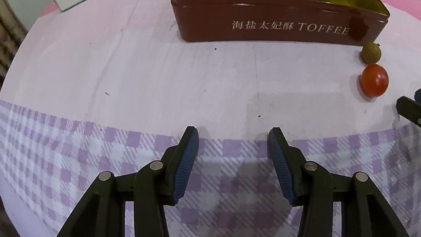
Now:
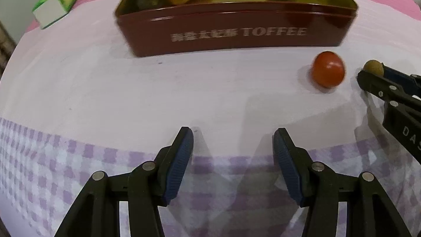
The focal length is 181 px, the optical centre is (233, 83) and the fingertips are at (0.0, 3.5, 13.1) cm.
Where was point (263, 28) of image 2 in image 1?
[315, 24]
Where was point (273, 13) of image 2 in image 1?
[321, 12]
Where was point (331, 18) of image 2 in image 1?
[368, 22]
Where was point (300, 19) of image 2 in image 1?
[345, 20]
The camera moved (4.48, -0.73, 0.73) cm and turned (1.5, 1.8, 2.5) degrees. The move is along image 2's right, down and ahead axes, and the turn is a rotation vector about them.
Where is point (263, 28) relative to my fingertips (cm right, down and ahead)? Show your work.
Match in image 1: (315, 24)
Lens distortion: too large to triangulate
Depth ≈ 14.8 cm
Right of the camera ≈ 2.6 cm
Down from the camera ≈ -4.7 cm
From the fingertips = (right, down, depth) - fingertips = (2.6, -4.7, 14.8) - (0.0, 3.5, 13.1) = (2.6, -8.2, 1.7) cm
Between the fingers? no
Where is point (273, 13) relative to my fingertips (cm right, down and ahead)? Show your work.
Match in image 1: (321, 12)
Lens distortion: too large to triangulate
Depth ≈ 13.6 cm
Right of the camera ≈ 3.2 cm
Down from the camera ≈ -5.7 cm
From the fingertips = (right, down, depth) - fingertips = (3.2, -5.7, 13.6) - (0.0, 3.5, 13.1) = (3.2, -9.2, 0.5) cm
Between the fingers? no
